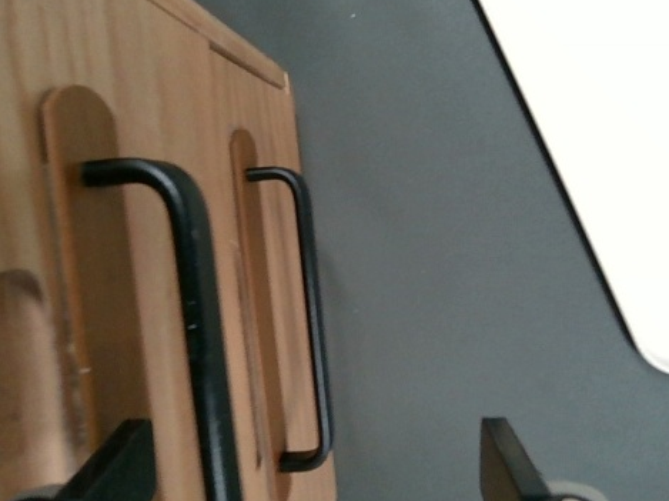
Looking down the gripper's axis, the fingertips are behind the handle @ (304, 460) by 13.3 centimetres.
With the gripper as reference, the handle @ (304, 460) sits to the left.
Seen from the wrist camera, the handle @ (304, 460) sits off the gripper axis vertically, at 8.5 centimetres down.
